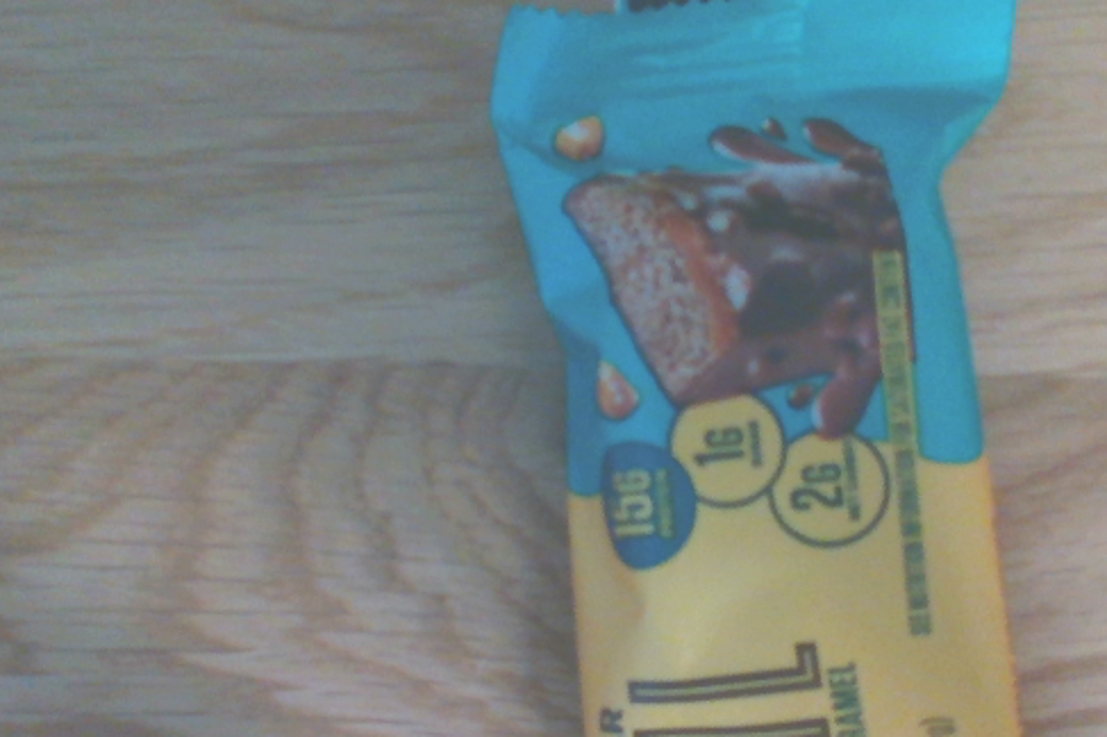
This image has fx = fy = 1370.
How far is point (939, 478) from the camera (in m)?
0.15
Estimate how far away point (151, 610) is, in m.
0.16
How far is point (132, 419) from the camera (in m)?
0.16
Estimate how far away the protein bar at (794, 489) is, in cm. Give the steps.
Real span: about 4.6 cm
Opposite edges: (569, 498), (990, 482)
Span in pixels = sqrt((990 - 569)^2 + (498 - 482)^2) = 421 px
Depth = focal length * real span / span in pixels = 1370 * 4.6 / 421 = 15.0 cm
